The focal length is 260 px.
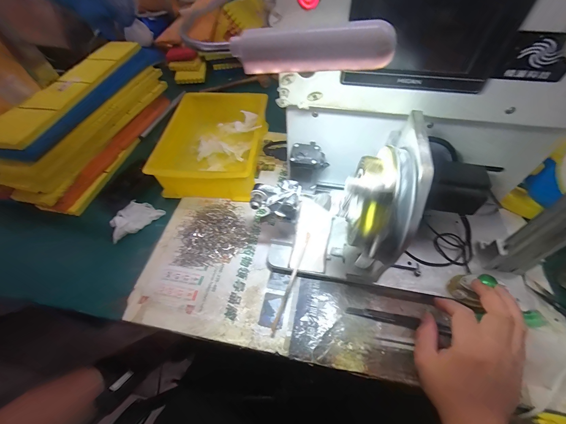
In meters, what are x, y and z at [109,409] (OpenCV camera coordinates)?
(-0.280, 0.319, 0.421)

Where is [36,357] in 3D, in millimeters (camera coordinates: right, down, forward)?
(-950, 560, 1005)

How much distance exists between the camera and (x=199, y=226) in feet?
1.415

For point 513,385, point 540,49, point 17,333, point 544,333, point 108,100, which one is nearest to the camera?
point 540,49

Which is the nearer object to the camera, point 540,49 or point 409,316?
point 540,49

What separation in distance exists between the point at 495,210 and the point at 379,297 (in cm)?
24.9

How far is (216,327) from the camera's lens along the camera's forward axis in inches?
13.62

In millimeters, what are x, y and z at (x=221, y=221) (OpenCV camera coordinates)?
(-103, 16, 437)

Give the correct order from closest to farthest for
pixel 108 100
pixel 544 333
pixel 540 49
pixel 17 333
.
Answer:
pixel 540 49
pixel 544 333
pixel 108 100
pixel 17 333

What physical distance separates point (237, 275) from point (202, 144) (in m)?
0.279

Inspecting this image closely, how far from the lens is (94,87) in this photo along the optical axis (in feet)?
1.558

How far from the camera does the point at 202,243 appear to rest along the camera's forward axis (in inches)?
16.42

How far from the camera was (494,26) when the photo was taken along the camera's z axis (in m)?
0.216

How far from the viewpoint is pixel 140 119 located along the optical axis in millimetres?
570

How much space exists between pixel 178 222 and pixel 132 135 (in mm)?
253

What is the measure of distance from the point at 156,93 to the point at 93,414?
0.616 m

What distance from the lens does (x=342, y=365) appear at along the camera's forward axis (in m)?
0.318

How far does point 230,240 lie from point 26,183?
0.336 m

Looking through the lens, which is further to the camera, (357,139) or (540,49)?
(357,139)

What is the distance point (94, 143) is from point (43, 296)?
1.434ft

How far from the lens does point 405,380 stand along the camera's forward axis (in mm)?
308

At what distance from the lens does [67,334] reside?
3.441ft

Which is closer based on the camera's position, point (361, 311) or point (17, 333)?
point (361, 311)
